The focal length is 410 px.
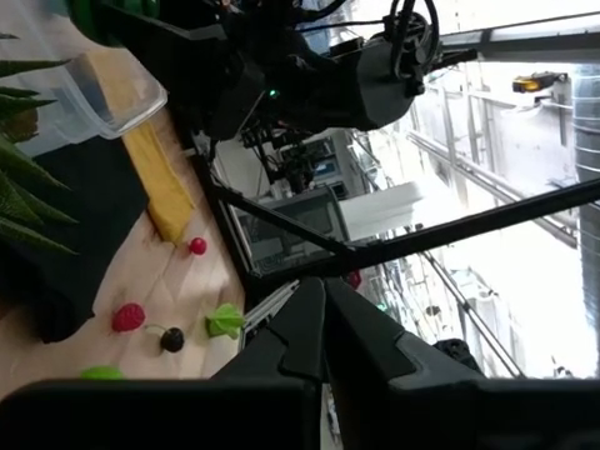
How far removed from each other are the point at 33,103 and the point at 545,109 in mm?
4295

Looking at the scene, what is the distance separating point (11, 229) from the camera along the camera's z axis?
134mm

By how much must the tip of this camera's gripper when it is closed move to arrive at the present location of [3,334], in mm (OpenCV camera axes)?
(-188, 46, 129)

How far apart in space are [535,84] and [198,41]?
4.03 m

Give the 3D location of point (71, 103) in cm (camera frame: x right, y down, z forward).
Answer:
(-12.4, -6.6, 21.6)

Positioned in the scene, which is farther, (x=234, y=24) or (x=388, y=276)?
(x=388, y=276)

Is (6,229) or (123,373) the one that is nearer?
(6,229)

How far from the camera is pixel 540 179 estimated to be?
12.572ft

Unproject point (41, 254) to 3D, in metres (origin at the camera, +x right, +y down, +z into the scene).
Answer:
(-0.170, 0.019, 0.261)

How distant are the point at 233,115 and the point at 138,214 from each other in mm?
177

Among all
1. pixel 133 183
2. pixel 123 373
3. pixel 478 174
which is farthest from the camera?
pixel 478 174

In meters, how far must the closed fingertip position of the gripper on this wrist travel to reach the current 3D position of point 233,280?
0.70

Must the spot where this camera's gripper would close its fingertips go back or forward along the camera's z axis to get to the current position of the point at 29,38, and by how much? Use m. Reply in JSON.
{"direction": "forward", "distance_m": 0.095}

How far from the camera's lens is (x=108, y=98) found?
444 millimetres

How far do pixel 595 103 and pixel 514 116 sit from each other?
4.538 ft

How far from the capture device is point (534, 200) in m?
0.81

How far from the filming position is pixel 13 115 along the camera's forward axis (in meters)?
0.14

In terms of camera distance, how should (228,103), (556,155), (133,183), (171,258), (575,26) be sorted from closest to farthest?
(228,103), (133,183), (171,258), (575,26), (556,155)

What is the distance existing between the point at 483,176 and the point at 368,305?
4.83m

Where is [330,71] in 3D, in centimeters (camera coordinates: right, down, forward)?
(2.5, -12.7, 33.7)

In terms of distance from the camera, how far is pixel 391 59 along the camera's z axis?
34.0 cm

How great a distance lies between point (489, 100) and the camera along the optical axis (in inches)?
168.74

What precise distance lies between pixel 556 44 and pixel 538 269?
2.34 meters

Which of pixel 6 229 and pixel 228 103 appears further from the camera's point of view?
pixel 228 103

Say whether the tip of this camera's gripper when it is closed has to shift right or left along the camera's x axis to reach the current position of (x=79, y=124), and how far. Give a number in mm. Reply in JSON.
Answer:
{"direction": "left", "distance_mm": 134}

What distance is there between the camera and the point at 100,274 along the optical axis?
0.32 meters

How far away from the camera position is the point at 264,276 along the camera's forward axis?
2.814 feet
